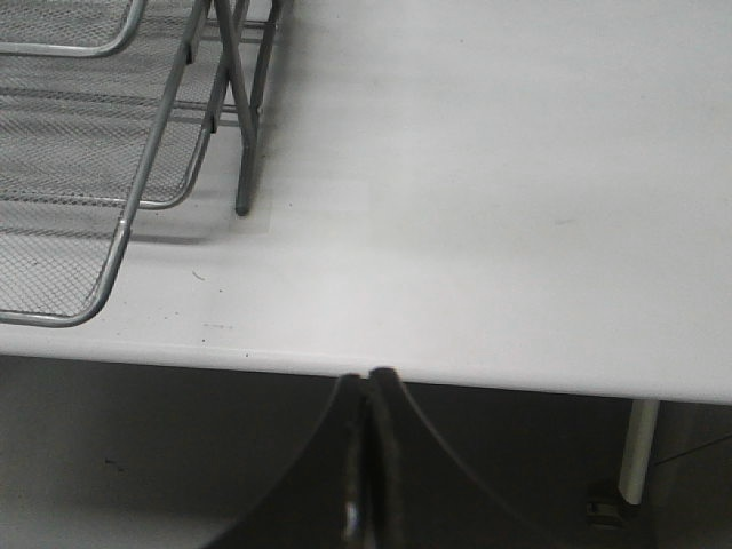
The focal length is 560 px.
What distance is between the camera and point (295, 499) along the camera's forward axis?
71mm

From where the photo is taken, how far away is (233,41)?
14.92 inches

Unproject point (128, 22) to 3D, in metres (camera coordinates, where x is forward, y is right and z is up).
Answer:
(0.281, -0.115, 0.118)

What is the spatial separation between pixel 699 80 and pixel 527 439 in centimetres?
58.3

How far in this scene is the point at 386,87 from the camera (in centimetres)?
49.1

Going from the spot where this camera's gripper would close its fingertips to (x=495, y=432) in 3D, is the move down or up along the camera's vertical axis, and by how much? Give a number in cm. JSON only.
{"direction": "down", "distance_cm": 23.0}

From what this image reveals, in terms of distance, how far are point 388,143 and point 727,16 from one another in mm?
355

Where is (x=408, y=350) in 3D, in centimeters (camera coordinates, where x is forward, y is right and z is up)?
(37.8, 3.1, -6.0)

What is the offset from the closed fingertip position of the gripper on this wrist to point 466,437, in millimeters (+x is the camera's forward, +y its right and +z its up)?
(738, 154, -234)

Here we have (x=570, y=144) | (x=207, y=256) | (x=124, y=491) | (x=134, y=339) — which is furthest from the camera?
(x=124, y=491)

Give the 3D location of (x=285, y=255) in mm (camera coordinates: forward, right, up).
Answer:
(413, -57, 4)

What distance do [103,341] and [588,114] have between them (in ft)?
1.360

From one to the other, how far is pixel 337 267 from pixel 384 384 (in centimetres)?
30.5

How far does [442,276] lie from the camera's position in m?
0.404

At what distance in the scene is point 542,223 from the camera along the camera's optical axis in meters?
0.424

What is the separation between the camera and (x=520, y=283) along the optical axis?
40.1 cm

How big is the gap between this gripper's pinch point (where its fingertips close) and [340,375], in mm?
255

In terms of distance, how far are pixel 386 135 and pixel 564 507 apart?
72.1 cm

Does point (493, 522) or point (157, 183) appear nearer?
point (493, 522)

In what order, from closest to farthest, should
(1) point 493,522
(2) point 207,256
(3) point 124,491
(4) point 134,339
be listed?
(1) point 493,522 < (4) point 134,339 < (2) point 207,256 < (3) point 124,491

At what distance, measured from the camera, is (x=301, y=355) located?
0.377 metres

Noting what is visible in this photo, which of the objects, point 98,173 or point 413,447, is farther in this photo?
point 98,173

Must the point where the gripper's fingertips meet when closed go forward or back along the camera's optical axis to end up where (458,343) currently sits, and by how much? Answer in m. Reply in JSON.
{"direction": "forward", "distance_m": 0.263}

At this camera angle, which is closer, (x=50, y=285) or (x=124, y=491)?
(x=50, y=285)

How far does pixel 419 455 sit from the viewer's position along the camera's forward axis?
3.15 inches

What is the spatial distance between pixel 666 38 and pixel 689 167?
0.147 meters

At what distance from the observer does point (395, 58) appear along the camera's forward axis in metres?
0.508
